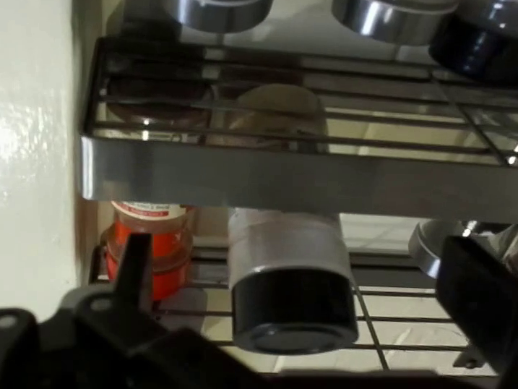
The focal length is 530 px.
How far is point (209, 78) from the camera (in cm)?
21.9
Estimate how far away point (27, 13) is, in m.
0.20
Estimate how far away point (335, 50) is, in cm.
24.1
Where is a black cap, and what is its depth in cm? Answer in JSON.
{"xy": [292, 303], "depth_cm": 17.4}
